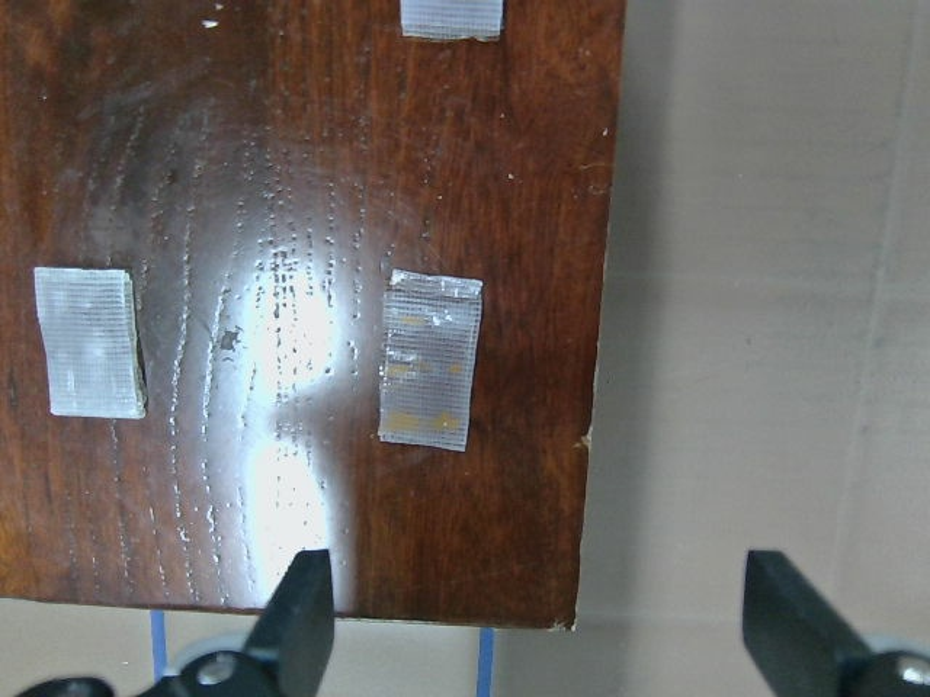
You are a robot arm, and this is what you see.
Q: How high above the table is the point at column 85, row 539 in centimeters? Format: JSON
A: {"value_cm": 20.7}
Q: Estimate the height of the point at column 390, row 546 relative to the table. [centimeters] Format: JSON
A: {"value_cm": 20.6}
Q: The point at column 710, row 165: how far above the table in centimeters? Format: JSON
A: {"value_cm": 0.0}
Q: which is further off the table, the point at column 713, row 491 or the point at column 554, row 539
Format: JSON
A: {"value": "point at column 554, row 539"}
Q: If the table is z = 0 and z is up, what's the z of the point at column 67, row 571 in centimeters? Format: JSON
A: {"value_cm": 20.7}
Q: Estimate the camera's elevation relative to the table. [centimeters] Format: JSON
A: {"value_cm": 43.4}
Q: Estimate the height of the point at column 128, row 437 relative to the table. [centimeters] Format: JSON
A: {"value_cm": 20.6}
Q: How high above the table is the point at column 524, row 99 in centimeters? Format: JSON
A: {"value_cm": 20.2}
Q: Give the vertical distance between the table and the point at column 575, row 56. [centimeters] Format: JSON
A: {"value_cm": 20.2}
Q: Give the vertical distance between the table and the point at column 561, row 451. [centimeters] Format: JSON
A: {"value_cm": 20.5}
